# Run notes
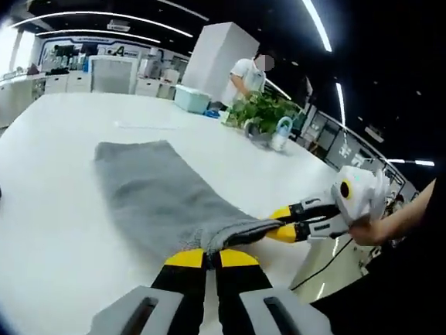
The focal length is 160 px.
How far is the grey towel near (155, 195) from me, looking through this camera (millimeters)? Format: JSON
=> {"result_mm": 236}
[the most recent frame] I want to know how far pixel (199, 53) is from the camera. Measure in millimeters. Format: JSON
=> {"result_mm": 3186}
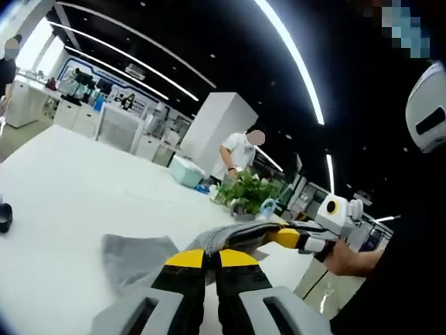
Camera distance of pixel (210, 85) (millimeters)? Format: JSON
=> {"result_mm": 4083}
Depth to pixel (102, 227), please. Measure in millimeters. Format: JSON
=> {"result_mm": 286}
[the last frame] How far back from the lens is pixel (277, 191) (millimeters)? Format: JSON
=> {"result_mm": 1036}
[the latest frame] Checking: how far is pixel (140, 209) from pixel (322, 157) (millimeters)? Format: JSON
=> {"result_mm": 4948}
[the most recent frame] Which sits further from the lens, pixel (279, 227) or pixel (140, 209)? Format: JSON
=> {"result": "pixel (140, 209)"}
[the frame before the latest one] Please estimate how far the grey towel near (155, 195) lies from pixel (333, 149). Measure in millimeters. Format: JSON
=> {"result_mm": 7183}
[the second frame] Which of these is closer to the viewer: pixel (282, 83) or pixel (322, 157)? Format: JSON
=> {"result": "pixel (282, 83)"}
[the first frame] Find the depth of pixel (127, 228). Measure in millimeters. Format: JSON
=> {"result_mm": 173}
